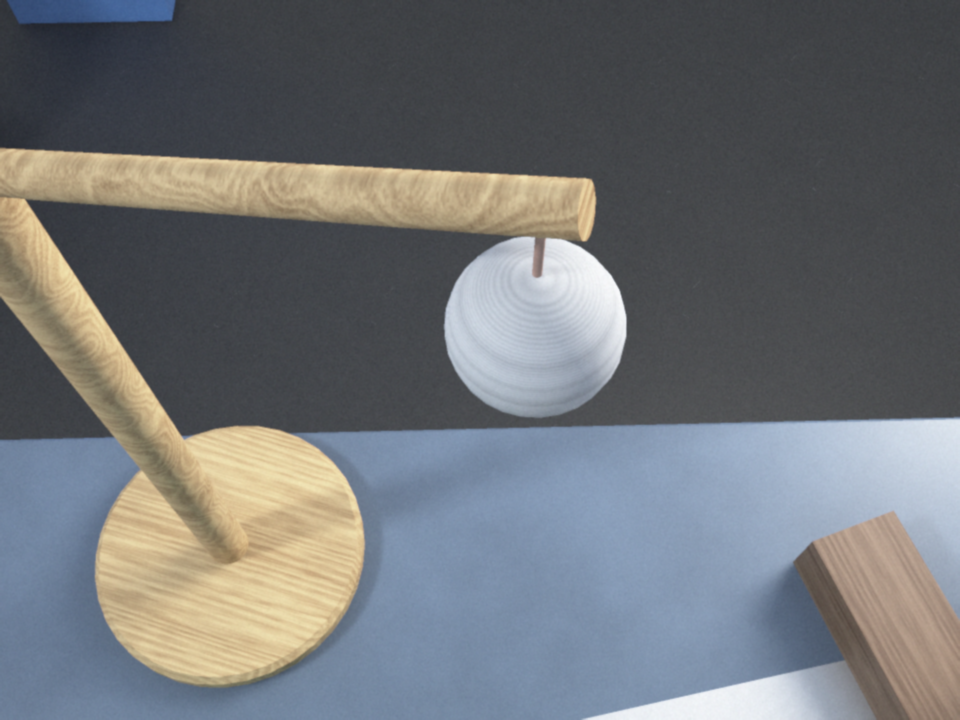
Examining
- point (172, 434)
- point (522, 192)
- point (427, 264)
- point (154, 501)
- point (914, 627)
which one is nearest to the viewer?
point (522, 192)

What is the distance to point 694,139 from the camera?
5.469 feet

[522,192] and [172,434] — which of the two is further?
[172,434]

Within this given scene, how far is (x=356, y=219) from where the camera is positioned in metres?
0.190

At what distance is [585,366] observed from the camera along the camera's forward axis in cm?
20.1

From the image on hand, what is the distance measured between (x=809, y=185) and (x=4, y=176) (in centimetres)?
156.5

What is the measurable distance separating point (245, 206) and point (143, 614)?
1.085ft

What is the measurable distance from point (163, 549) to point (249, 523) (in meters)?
0.043

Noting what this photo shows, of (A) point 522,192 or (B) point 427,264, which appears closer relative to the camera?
(A) point 522,192

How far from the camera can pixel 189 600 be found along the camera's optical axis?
0.471 metres

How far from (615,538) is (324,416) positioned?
0.965m

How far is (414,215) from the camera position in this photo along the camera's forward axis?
0.184m

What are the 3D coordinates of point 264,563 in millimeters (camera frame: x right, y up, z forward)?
(-106, -100, 480)

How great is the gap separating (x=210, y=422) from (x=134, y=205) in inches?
49.25

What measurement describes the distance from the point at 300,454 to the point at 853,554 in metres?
0.277

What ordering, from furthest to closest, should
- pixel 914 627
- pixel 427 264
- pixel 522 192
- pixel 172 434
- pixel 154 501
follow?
pixel 427 264 > pixel 154 501 > pixel 914 627 > pixel 172 434 > pixel 522 192

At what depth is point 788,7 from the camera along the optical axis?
181.8 centimetres

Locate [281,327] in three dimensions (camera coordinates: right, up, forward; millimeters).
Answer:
(-303, 50, 1491)

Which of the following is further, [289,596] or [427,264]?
[427,264]

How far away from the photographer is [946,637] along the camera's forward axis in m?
0.444

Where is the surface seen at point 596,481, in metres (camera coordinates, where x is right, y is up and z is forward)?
(0.061, -0.064, 0.515)

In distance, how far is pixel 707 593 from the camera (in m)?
0.487

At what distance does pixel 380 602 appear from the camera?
485 mm
